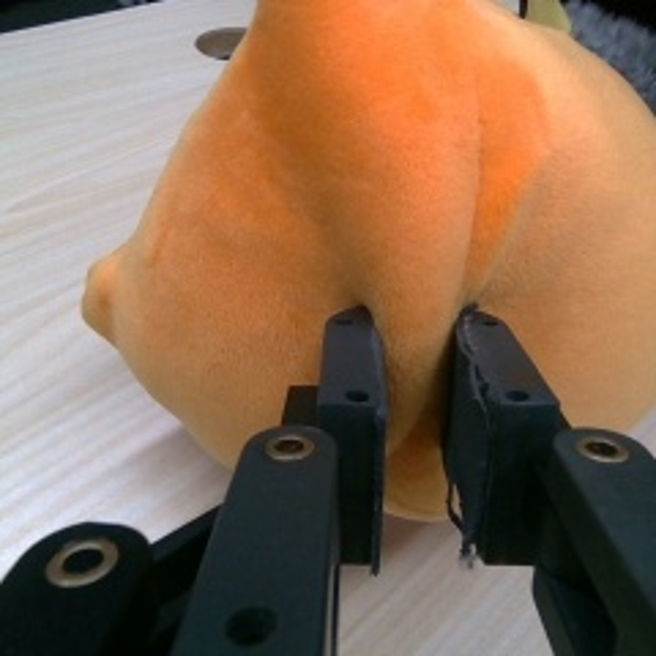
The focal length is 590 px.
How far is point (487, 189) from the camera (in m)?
0.108
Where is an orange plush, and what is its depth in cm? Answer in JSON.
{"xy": [422, 170], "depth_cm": 11.0}
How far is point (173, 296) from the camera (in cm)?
11.1
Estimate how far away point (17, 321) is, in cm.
20.0
